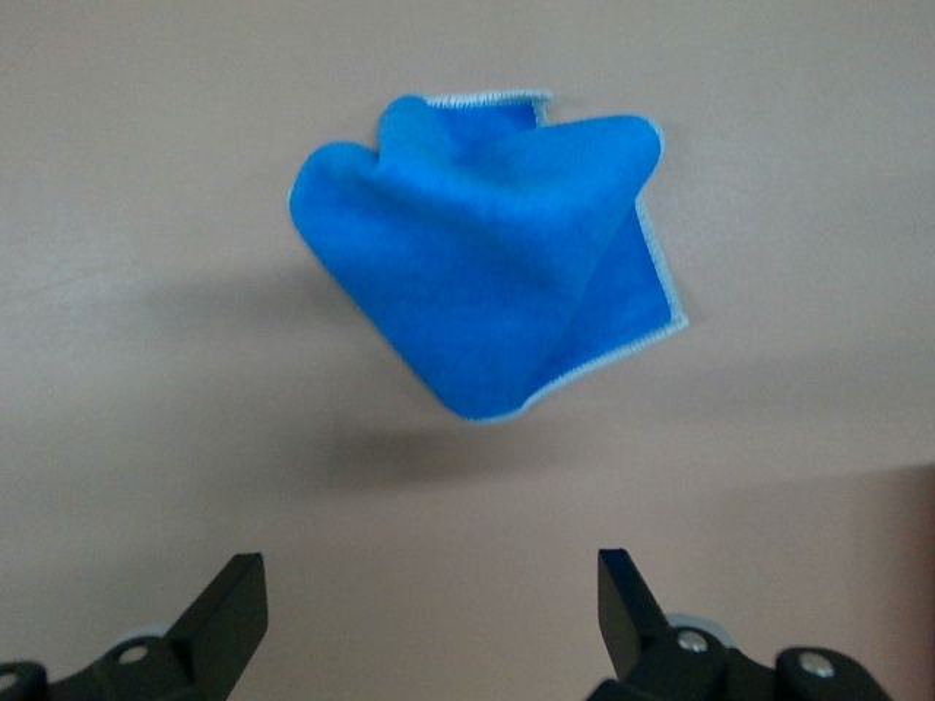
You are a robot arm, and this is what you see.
Q1. gap between jaw tips and the blue cloth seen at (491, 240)?
A. 200 millimeters
B. 125 millimeters
C. 321 millimeters
D. 78 millimeters
A1. B

